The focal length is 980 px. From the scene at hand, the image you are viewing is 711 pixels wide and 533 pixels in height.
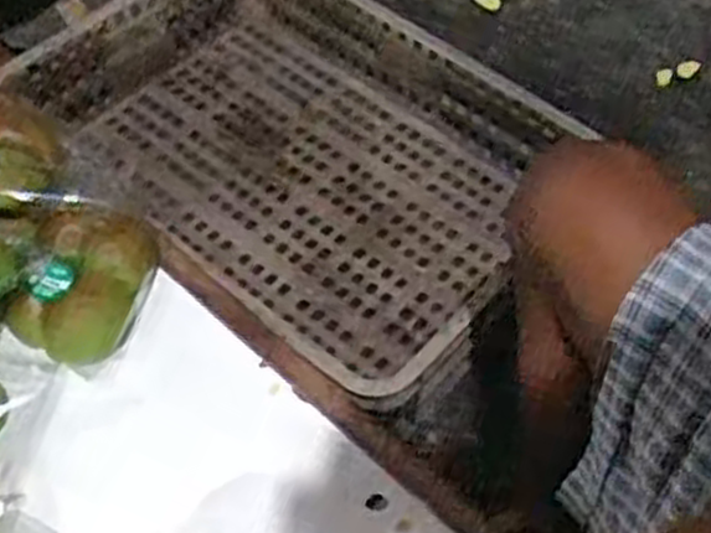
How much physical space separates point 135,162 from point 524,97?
17.88 inches

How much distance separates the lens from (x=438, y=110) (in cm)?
117.4

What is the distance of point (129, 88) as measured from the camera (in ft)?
3.905

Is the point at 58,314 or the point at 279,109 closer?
the point at 58,314

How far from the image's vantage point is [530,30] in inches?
52.43

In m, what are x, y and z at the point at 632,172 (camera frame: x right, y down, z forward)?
(0.173, -0.058, 0.595)

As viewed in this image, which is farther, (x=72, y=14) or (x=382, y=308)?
(x=72, y=14)

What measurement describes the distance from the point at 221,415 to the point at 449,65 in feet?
1.780

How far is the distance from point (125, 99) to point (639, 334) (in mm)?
814

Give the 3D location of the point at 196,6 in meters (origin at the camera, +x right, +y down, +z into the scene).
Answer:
(-0.200, -0.329, 1.237)

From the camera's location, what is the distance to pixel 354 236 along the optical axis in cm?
111.2

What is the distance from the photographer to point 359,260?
1.095 m

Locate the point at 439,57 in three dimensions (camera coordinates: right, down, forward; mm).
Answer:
(99, -244, 1123)

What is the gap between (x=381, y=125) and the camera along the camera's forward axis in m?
1.188

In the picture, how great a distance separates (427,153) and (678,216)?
1.970 ft

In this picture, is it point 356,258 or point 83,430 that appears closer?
point 83,430

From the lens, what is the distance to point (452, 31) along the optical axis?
4.473 feet

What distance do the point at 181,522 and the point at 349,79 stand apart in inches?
26.71

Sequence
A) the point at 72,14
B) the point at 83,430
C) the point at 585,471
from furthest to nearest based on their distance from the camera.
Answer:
the point at 72,14, the point at 83,430, the point at 585,471

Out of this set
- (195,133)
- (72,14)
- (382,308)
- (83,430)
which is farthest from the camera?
(72,14)

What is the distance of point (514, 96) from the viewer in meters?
1.075

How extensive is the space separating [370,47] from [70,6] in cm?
42.4

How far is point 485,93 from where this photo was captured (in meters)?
1.106
